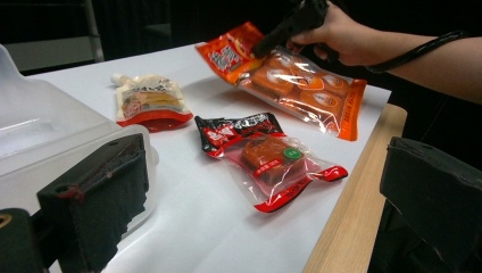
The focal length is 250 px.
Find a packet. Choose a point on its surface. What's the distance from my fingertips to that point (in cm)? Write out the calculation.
Where the fingertips would meet: at (262, 153), depth ≈ 11.4 cm
Packet: at (152, 108), depth ≈ 30.3 cm
Ahead = object depth − fingertip depth = 30.3 − 11.4 = 18.9 cm
Right of the fingertips ≈ -11.8 cm
Down from the fingertips ≈ -4.2 cm
Total distance = √(ahead² + right² + down²) = √(18.9² + (-11.8)² + (-4.2)²) = 22.7 cm
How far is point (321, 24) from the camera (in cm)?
38.8
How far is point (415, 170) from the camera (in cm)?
7.6
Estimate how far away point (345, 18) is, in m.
0.390
